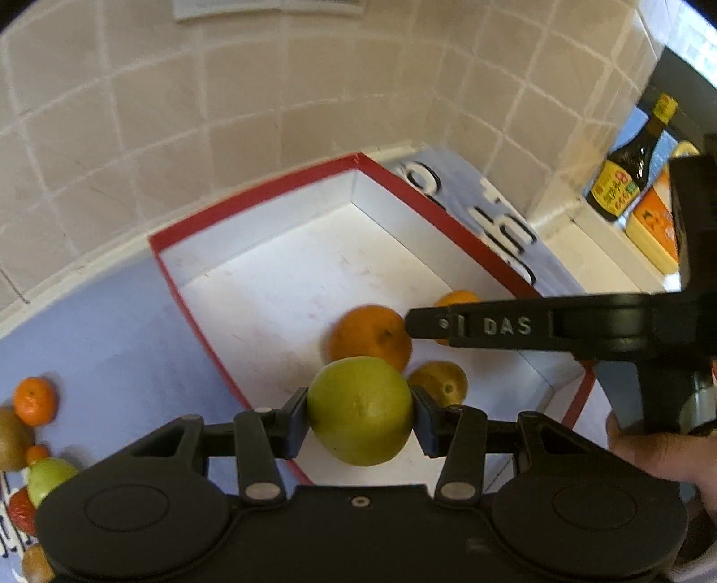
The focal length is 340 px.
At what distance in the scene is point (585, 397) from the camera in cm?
19.3

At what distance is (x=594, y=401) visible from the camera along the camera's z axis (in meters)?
0.261

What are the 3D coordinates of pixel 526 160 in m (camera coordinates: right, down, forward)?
(0.190, -0.173, 0.313)

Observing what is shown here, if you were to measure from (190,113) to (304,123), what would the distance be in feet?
0.398

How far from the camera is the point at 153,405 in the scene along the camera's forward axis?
204 mm

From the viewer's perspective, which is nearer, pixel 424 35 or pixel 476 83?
pixel 424 35

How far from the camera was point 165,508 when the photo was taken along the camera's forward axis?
0.162 feet

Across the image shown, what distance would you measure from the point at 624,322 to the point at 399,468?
177 mm

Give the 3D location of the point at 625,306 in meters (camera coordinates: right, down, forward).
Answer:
(0.079, -0.002, 0.075)

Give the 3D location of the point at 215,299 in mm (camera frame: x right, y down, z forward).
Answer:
(-120, -12, 263)

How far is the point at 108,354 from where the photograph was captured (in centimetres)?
21.4

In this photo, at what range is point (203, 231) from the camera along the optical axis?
24.3 cm

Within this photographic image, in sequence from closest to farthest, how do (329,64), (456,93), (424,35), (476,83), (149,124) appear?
(149,124) < (329,64) < (424,35) < (476,83) < (456,93)

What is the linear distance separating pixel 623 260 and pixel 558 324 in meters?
0.532

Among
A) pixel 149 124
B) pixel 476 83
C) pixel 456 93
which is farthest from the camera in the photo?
pixel 456 93

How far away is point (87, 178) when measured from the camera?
182 mm

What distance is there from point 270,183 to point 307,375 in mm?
162

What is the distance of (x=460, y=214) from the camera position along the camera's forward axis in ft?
1.212

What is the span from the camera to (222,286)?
0.271m

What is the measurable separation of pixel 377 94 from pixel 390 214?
14.7cm

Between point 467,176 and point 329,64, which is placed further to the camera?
point 467,176

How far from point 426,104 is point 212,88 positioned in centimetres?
28.3

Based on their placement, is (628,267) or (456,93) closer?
(456,93)
